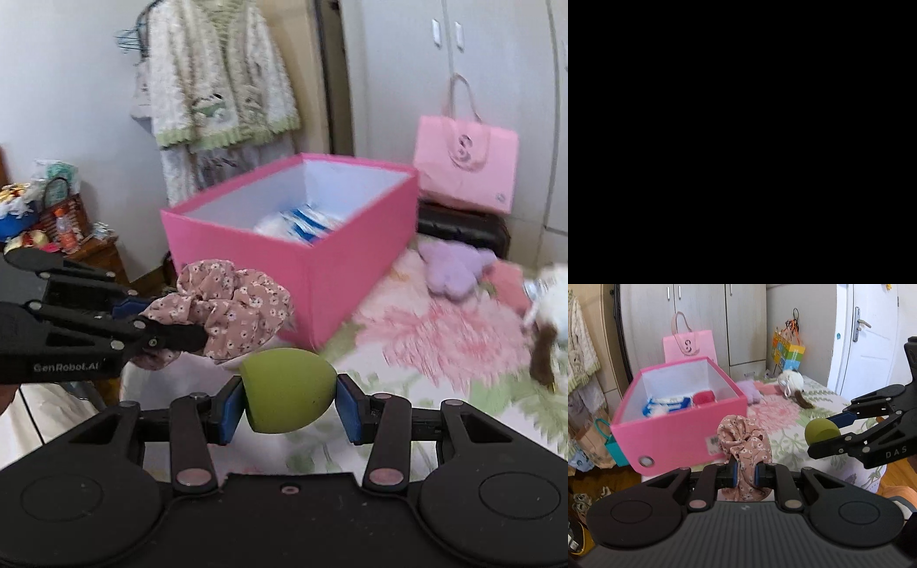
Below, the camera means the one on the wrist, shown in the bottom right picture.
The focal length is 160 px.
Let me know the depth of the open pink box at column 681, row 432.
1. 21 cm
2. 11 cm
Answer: 1. 21 cm
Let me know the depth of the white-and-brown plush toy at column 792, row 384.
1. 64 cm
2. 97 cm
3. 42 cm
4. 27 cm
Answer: 3. 42 cm
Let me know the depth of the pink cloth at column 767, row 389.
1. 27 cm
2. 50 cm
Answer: 2. 50 cm
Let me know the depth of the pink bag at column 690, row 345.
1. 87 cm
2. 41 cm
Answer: 1. 87 cm
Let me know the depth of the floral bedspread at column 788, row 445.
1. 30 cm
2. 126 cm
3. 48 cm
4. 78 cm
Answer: 1. 30 cm
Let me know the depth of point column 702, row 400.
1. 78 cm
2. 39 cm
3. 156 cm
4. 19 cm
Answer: 2. 39 cm
